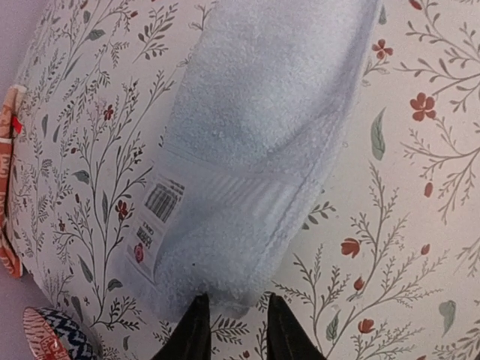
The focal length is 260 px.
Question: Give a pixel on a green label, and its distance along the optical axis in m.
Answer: not in frame

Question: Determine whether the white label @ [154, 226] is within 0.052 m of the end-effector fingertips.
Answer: no

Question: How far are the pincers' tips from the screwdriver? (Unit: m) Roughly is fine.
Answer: not in the image

